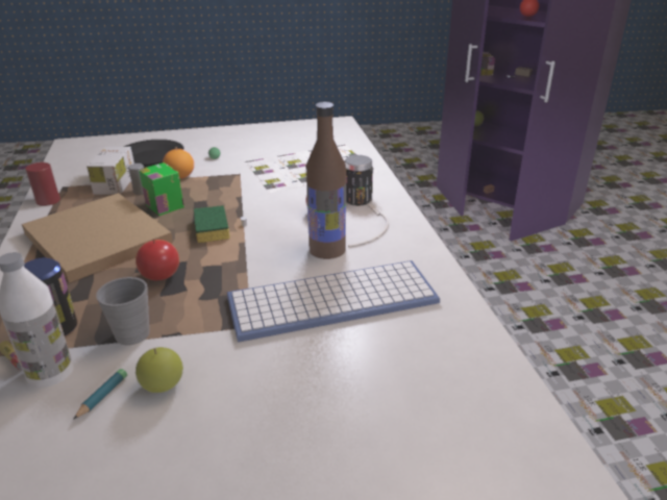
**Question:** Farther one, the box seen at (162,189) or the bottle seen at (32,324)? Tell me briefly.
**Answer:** The box, I'd say.

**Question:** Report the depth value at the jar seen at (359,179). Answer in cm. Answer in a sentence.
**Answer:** I'd say 132cm.

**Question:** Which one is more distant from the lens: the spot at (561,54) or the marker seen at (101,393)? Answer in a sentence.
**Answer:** My answer is the spot at (561,54).

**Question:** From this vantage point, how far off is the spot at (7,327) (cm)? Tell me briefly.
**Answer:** Roughly 83cm.

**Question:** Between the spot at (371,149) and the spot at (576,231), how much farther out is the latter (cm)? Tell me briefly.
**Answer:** Something like 103cm.

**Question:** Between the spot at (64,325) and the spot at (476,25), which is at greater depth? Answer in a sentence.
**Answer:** It's the spot at (476,25).

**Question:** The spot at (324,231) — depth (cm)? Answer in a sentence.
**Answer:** It's 114cm away.

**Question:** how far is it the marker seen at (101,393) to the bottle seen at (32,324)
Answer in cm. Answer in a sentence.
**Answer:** My estimate is 13cm.

